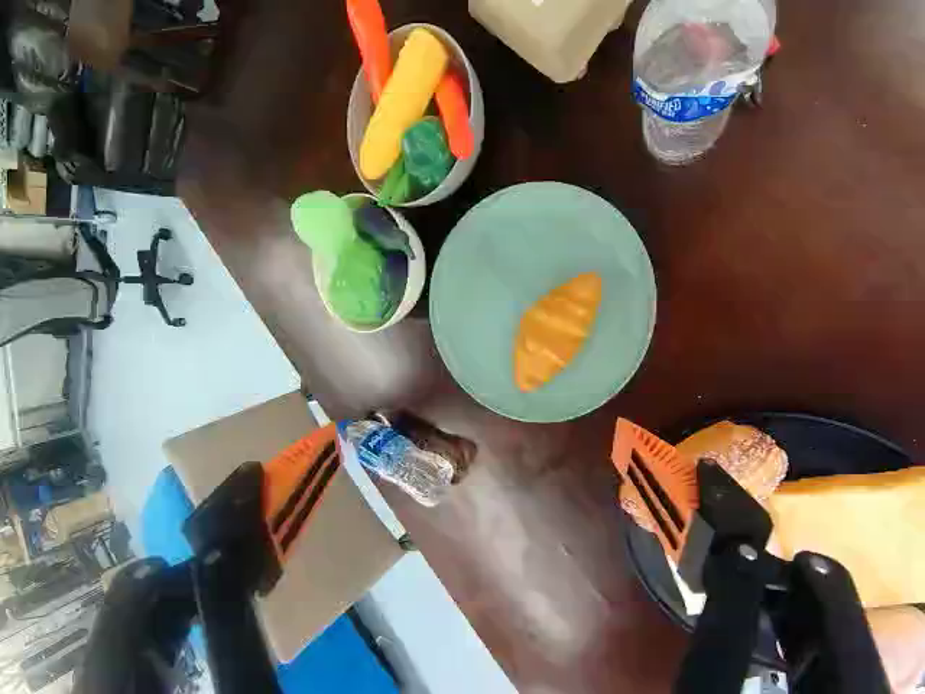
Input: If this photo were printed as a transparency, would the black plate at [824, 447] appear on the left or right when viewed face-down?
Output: left
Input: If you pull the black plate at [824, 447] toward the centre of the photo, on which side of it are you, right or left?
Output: left
